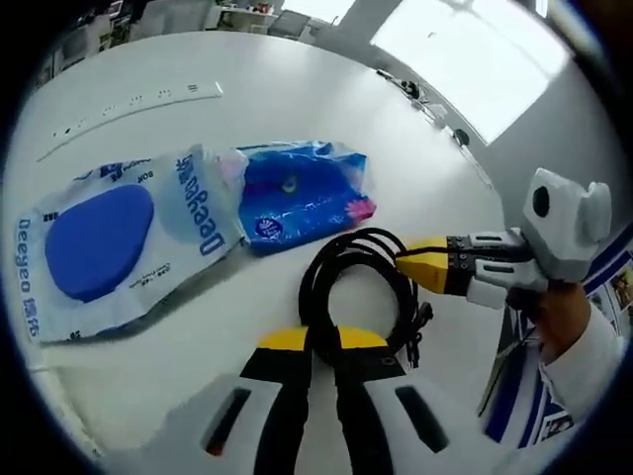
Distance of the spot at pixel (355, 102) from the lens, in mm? 391
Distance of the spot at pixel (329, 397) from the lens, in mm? 112
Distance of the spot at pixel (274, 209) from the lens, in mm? 154
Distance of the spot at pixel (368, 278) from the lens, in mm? 176
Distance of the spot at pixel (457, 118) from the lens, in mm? 1438
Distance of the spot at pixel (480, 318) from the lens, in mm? 242
